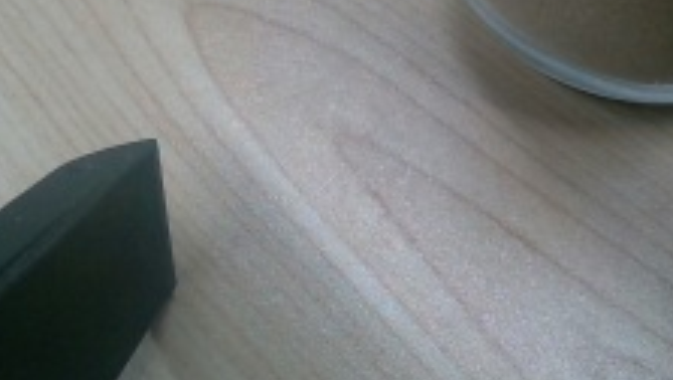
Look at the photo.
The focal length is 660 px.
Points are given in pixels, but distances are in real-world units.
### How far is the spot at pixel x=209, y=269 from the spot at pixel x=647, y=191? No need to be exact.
Straight line: 3 inches.

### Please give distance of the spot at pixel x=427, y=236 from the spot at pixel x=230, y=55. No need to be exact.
Estimated: 2 inches.

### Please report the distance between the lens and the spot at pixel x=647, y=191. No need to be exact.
Depth: 4 inches.

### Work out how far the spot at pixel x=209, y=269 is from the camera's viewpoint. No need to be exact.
Maybe 4 inches.

